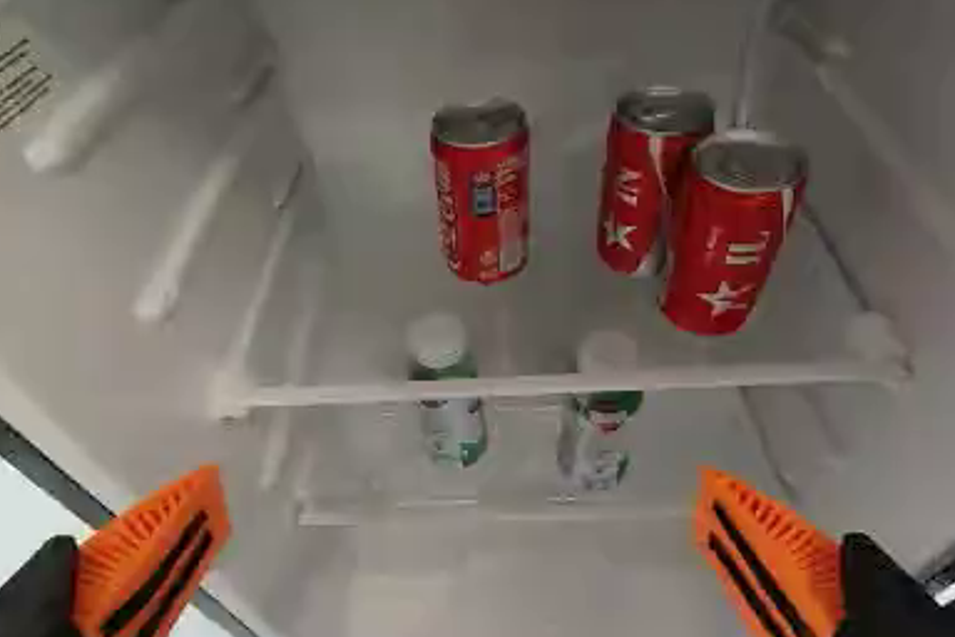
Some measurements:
Question: Estimate the distance from the camera to the small red can at <478, 143>.
Answer: 32.5 cm

Question: how long is the small red can at <478, 143> actually, not in the image
Answer: 10.6 cm

Question: Can you tell me whether the red drink can at <662, 120> or the fridge at <58, 46> is closer to the camera?
Answer: the fridge

